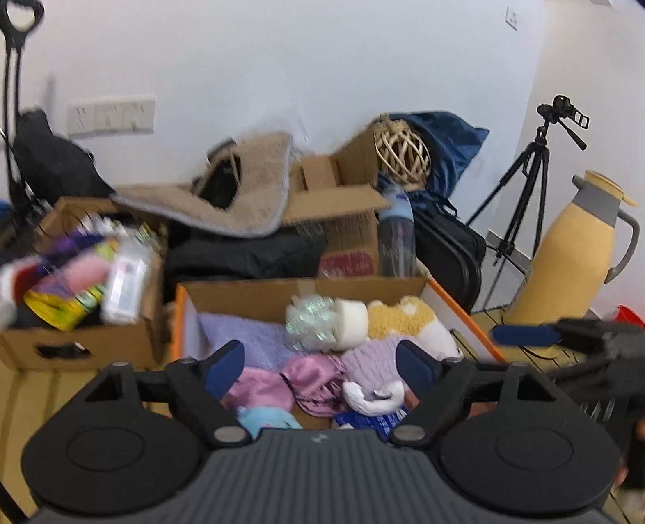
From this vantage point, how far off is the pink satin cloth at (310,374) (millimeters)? 261
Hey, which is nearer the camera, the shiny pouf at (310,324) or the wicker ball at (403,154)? shiny pouf
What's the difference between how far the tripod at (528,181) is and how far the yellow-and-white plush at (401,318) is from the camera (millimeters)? 488
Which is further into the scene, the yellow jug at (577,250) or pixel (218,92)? pixel (218,92)
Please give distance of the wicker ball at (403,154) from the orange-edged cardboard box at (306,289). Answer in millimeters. 549
